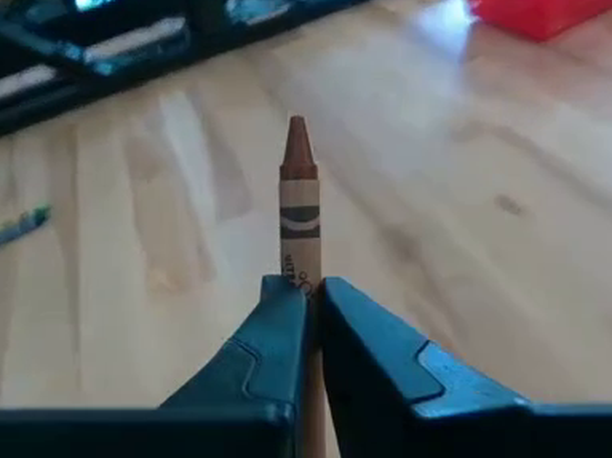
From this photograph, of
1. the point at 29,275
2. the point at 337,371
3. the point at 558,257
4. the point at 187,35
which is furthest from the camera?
the point at 187,35

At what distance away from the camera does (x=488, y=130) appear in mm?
369

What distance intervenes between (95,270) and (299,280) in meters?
0.28

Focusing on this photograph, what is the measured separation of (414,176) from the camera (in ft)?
1.14

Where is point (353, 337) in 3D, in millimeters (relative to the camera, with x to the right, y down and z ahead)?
(7, 17, 81)

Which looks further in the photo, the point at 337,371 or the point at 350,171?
the point at 350,171

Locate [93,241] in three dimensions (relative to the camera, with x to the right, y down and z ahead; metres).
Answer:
(-0.153, 0.009, 0.368)

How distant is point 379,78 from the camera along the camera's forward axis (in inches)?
18.02

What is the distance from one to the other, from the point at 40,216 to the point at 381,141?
27.3 centimetres

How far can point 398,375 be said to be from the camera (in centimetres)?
6.8

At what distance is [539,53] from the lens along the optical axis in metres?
0.43

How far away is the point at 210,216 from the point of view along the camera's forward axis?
361 millimetres

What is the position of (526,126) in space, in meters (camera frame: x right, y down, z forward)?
(0.149, -0.070, 0.363)

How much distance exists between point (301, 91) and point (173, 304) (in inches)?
9.75

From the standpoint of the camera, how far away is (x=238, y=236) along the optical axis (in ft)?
1.11

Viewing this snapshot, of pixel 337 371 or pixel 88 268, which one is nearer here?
pixel 337 371

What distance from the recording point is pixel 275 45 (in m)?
0.57

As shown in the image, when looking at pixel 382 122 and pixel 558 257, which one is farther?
pixel 382 122

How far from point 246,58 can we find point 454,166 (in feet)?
0.99

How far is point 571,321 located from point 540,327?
14 millimetres

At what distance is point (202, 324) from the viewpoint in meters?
0.29

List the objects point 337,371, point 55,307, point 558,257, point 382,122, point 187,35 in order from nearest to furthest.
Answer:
1. point 337,371
2. point 558,257
3. point 55,307
4. point 382,122
5. point 187,35

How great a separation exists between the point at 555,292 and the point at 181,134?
1.069 ft
